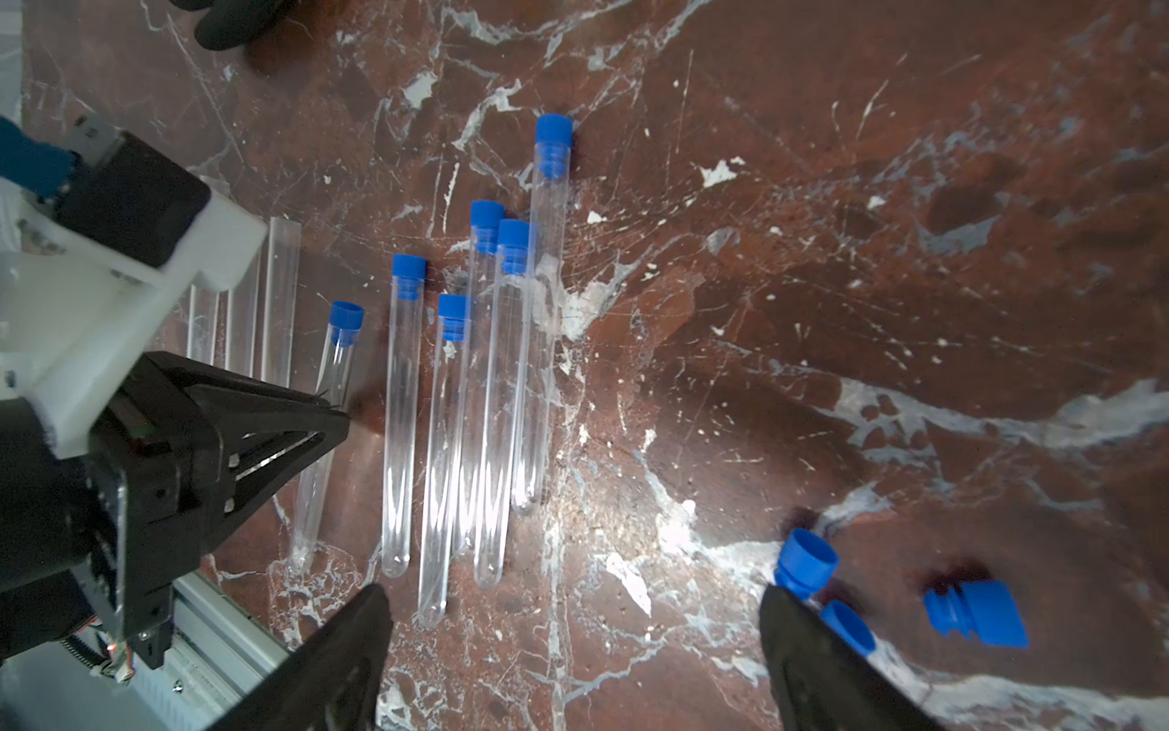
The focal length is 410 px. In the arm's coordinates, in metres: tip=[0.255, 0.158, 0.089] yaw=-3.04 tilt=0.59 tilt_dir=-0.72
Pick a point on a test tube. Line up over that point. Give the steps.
Test tube: pixel (408, 265)
Going straight down, the gripper lands at: (656, 491)
Gap right in the image ≈ -0.121 m
Gap up in the image ≈ 0.093 m
Image right, in the arm's axes = (cos(yaw), sin(yaw)) = (cos(-3.04), sin(-3.04)) = (-0.995, -0.101)
Image up, in the arm's axes = (-sin(yaw), cos(yaw)) = (0.101, -0.995)
Move = gap right × image right + gap up × image up = -0.121 × (-0.995, -0.101) + 0.093 × (0.101, -0.995) = (0.130, -0.080) m
Target = tip + move = (0.255, 0.158) + (0.130, -0.080) = (0.385, 0.078) m
Distance to move = √(0.130² + (-0.080)²) = 0.153 m
Lined up already (within 0.02 m)? 0.153 ≥ 0.02, so no
